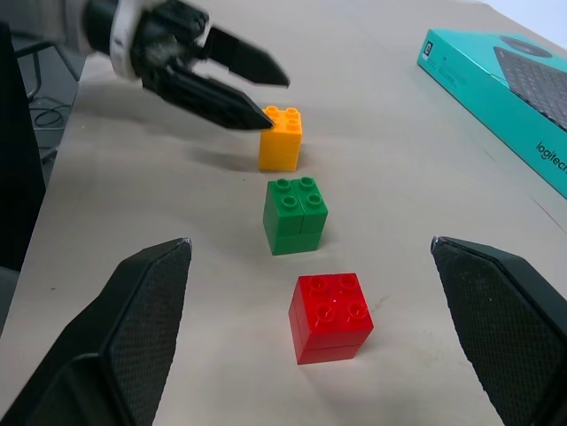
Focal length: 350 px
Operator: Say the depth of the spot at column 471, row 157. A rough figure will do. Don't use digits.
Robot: Three hundred thirty-seven millimetres
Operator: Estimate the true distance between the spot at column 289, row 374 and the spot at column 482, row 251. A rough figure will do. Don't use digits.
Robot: One hundred twenty-eight millimetres
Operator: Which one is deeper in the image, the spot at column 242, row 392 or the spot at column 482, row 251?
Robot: The spot at column 242, row 392
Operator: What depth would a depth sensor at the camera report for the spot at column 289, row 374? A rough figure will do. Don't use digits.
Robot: One hundred seventy-seven millimetres
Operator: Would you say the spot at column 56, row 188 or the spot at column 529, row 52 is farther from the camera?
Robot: The spot at column 529, row 52
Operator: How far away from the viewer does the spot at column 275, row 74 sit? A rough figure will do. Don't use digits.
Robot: Two hundred eighty-seven millimetres
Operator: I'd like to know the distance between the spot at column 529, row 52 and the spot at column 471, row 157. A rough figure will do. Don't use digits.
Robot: Two hundred twelve millimetres
